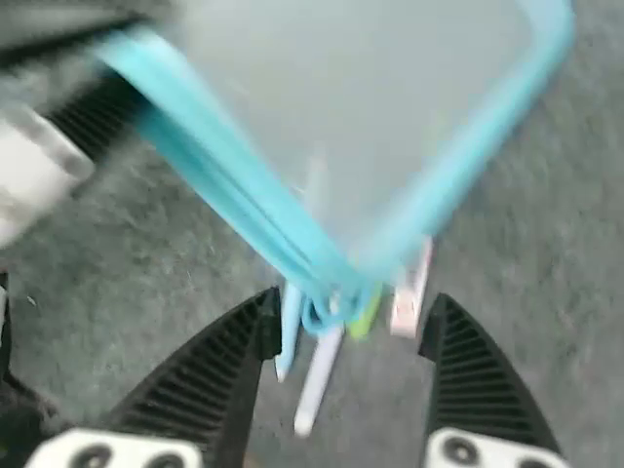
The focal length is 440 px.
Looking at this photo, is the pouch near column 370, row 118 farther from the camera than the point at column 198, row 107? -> Yes
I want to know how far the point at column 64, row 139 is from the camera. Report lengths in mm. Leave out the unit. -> 132
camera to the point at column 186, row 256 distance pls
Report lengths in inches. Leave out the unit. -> 10.1
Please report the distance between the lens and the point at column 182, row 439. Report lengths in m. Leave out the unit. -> 0.080
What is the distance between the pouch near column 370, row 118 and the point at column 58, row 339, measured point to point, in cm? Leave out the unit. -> 22.5
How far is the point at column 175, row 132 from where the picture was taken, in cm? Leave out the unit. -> 16.8
